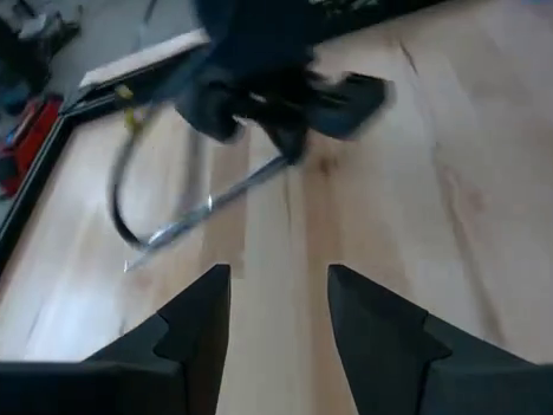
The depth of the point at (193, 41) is 61.6 centimeters.
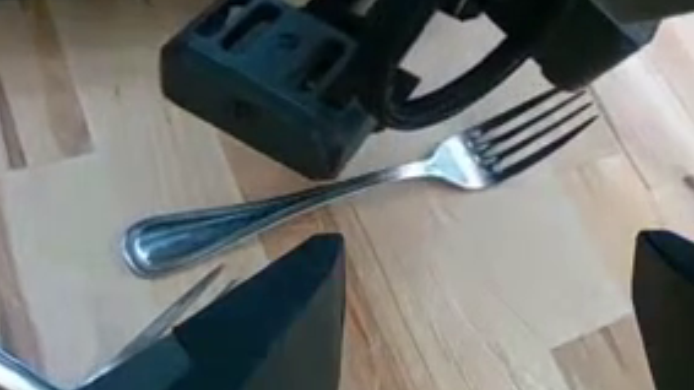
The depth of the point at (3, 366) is 25.2 centimeters.
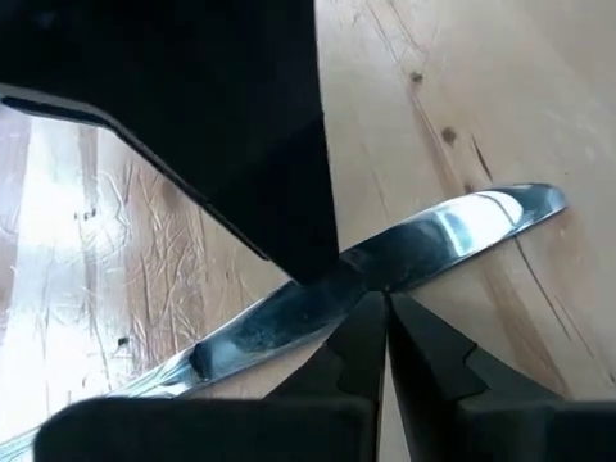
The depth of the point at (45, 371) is 13.9 centimeters.
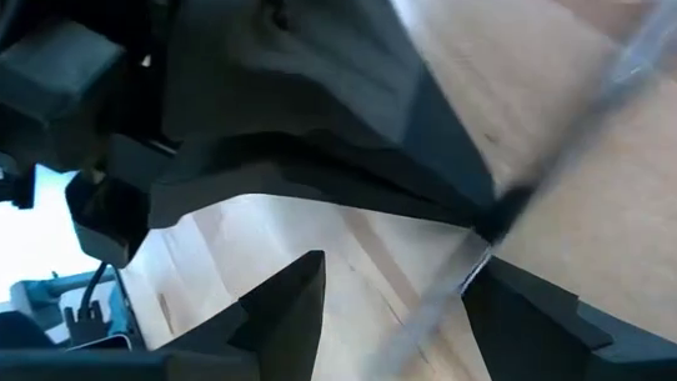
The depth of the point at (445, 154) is 9.2 centimeters.
